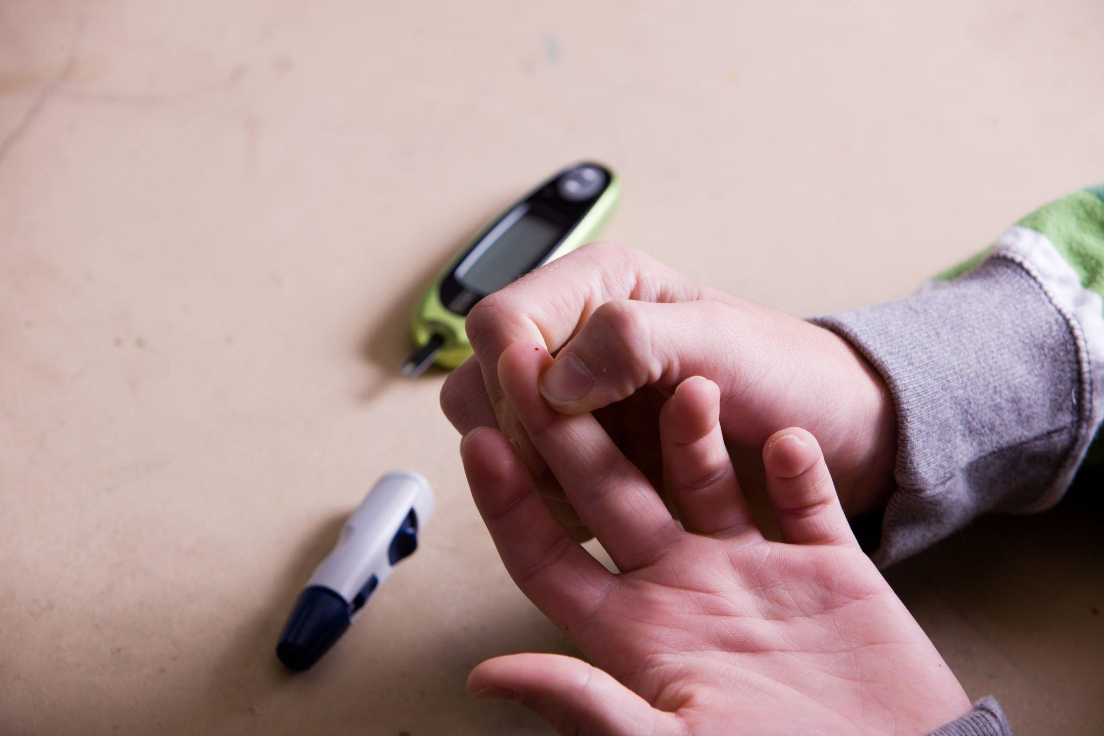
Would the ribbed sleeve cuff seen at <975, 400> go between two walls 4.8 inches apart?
yes
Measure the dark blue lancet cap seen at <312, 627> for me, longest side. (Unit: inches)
1.0
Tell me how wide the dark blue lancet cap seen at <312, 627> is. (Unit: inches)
0.6
